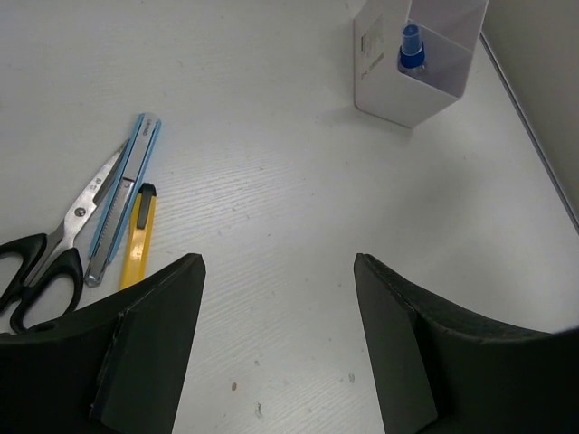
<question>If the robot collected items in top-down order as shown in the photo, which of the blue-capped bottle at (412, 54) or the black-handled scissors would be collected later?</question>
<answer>The black-handled scissors</answer>
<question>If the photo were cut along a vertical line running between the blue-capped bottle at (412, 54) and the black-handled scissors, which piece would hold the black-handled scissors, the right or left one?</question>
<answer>Left</answer>
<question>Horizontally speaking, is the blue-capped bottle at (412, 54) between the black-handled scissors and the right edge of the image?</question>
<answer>Yes</answer>
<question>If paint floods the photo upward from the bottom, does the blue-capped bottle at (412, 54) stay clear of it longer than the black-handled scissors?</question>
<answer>Yes</answer>
